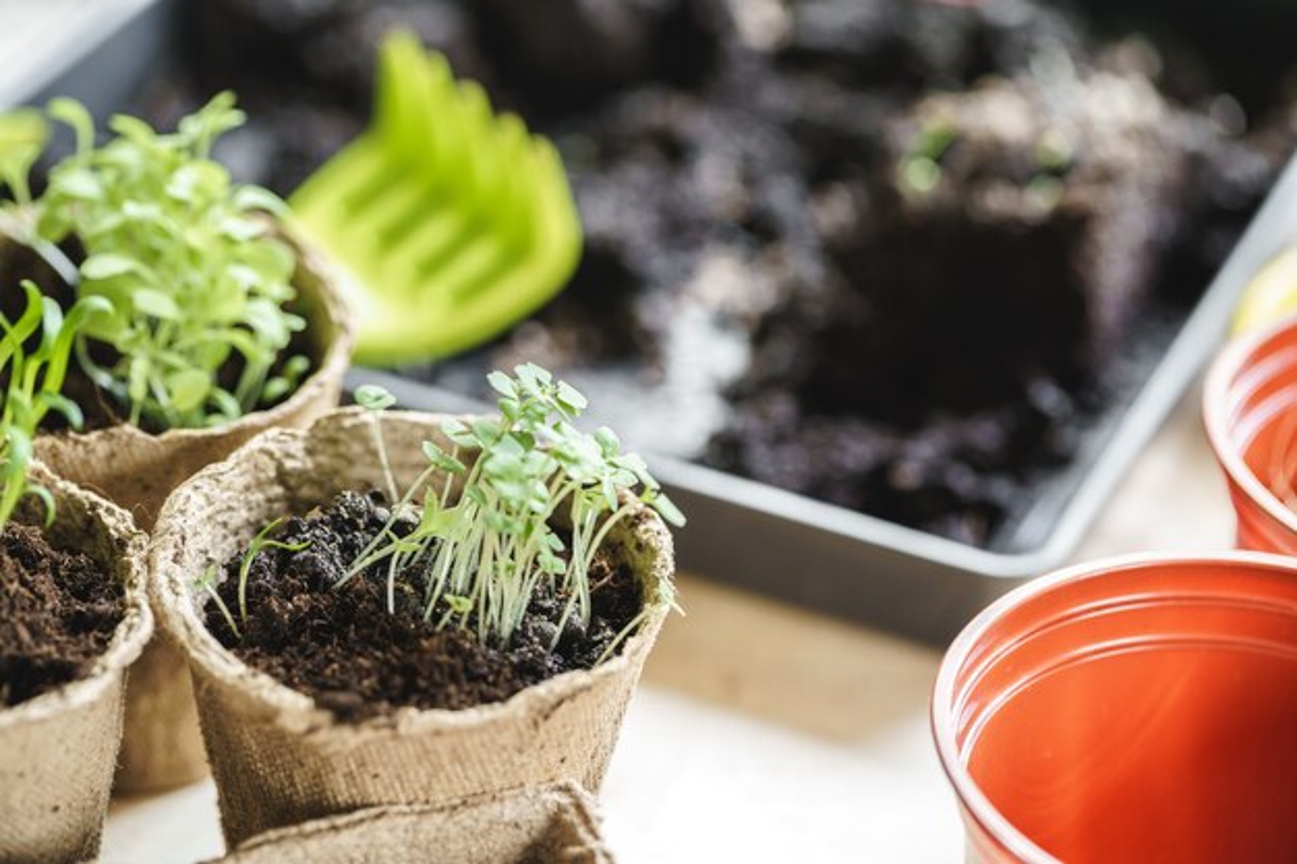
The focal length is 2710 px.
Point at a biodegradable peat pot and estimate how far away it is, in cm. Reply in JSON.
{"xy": [154, 481], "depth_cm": 43.0}
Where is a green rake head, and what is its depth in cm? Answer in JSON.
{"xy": [440, 212], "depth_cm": 59.8}
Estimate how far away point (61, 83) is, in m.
0.60
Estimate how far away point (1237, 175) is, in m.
0.62
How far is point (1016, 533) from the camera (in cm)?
51.3
